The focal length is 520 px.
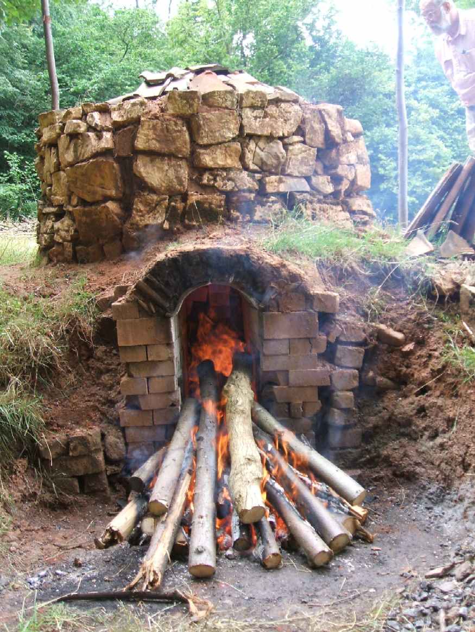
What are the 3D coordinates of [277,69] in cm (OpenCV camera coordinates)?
(98, -613, 1298)

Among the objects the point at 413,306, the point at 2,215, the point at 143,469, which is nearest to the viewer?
the point at 143,469

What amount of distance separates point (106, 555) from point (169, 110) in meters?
3.96

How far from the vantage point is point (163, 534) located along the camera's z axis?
3.13m

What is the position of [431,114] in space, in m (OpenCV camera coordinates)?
(5.03, -5.24, 13.62)

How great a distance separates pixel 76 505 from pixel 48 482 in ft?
0.94

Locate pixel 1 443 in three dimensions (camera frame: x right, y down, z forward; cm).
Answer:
(-173, 94, 384)

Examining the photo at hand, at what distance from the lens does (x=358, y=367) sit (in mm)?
4426

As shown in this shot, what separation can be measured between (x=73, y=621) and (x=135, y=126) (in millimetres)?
4275

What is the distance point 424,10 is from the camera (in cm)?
601

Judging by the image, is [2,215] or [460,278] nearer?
[460,278]

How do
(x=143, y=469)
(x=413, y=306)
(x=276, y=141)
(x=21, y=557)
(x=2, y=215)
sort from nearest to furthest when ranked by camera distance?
(x=21, y=557) → (x=143, y=469) → (x=413, y=306) → (x=276, y=141) → (x=2, y=215)

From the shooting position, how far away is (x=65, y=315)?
4.54 m

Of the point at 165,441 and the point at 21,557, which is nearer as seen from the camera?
the point at 21,557

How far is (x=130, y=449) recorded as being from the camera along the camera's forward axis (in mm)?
4336

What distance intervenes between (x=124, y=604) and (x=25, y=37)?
1563 centimetres

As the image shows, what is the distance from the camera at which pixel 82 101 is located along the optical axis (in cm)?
1309

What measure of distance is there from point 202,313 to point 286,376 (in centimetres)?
139

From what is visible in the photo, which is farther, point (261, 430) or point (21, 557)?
point (261, 430)

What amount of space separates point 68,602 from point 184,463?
3.90 ft

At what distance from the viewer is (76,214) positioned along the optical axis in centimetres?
546

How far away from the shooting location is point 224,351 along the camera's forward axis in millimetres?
5137

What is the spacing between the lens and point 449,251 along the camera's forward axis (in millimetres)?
5320
